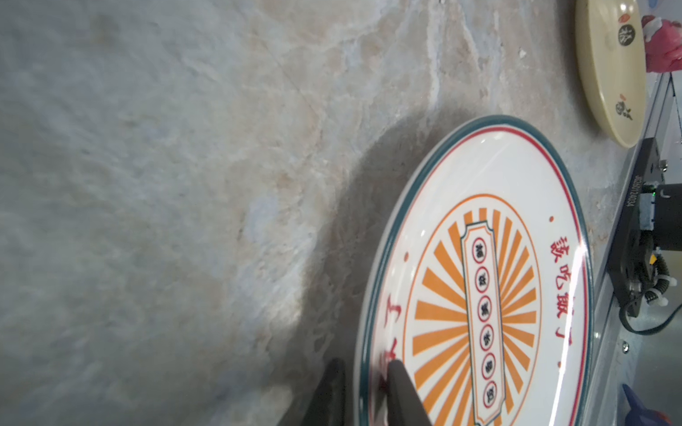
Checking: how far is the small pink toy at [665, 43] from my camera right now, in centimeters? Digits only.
29.9
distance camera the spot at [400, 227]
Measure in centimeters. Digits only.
9.6
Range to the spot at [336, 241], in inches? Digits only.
4.0
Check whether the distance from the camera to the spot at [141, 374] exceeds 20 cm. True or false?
false
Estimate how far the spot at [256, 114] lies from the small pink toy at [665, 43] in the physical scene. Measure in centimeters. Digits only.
47.1
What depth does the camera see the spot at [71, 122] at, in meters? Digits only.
0.068
